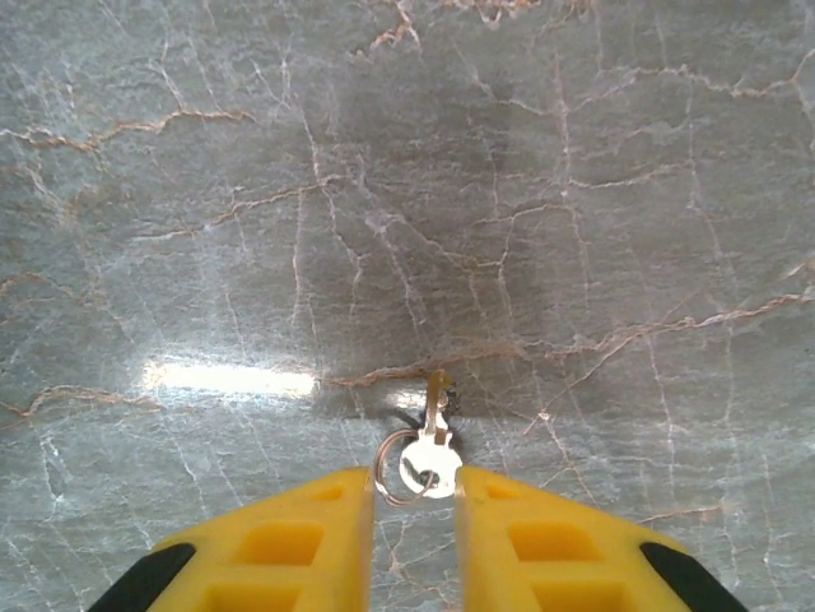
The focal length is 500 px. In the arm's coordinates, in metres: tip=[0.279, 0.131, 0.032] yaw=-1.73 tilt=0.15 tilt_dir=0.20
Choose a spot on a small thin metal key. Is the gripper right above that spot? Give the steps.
Small thin metal key: at (431, 455)
Going straight down, the gripper lands at: (418, 436)
Offset right in the picture: about 0.003 m
Offset up in the picture: about -0.005 m
Picture right, in the arm's axes = (cos(yaw), sin(yaw)) = (cos(-1.73), sin(-1.73)) = (-0.159, -0.987)
Picture up, in the arm's axes = (-sin(yaw), cos(yaw)) = (0.987, -0.159)
Move = offset right * picture right + offset up * picture up = 0.003 * (-0.159, -0.987) + (-0.005) * (0.987, -0.159) = (-0.005, -0.002) m
Target = tip + move = (0.279, 0.131) + (-0.005, -0.002) = (0.274, 0.129) m
Length of the move = sqrt((-0.005)^2 + (-0.002)^2) = 0.005 m
Lined up (within 0.02 m)? 0.005 < 0.02, so yes
